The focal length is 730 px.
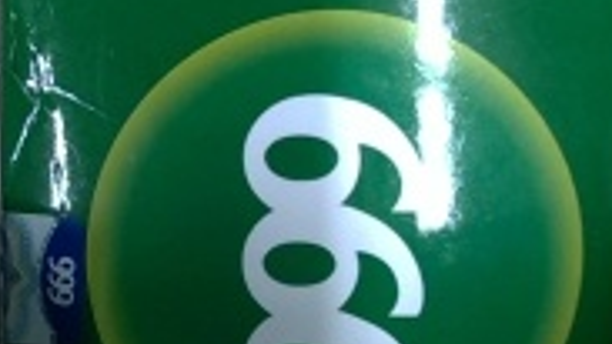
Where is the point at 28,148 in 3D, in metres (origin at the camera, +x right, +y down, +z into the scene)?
(-0.030, -0.002, 0.075)

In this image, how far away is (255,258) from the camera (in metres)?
0.076

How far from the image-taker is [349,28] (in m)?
0.074

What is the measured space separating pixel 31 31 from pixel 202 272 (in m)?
0.031

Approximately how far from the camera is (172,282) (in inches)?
3.03

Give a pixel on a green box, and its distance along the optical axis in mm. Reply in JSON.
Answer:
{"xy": [326, 198], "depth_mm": 76}

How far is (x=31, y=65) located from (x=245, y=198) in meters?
0.026

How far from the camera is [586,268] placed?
8.2 cm

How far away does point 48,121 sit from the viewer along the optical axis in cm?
7.4

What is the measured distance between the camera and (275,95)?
7.4 centimetres

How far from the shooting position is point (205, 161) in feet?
0.245

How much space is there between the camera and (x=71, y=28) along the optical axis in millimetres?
73

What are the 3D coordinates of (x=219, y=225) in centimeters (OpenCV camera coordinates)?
(-0.9, 0.6, 7.6)

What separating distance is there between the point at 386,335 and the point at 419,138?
0.84 inches

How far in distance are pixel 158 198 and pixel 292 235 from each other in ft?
0.047
